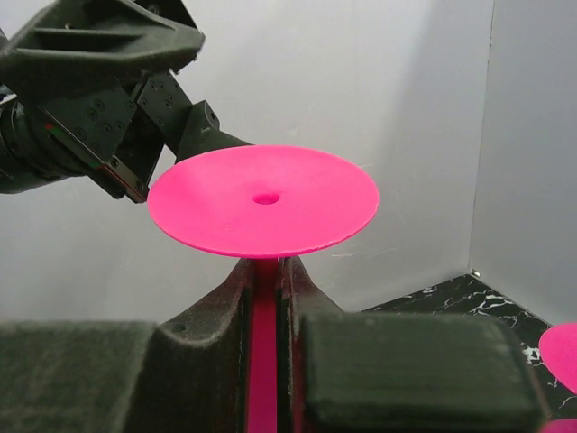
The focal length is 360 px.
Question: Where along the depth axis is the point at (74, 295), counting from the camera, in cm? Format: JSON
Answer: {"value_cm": 61}

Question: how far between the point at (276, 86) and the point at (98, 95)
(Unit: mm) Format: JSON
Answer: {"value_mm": 449}

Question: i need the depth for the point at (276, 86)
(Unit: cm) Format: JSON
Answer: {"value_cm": 59}

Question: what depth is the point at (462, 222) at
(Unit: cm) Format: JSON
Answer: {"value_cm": 84}

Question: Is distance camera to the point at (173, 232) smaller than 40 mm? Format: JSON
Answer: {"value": false}

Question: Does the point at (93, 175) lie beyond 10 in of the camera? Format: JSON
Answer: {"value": false}

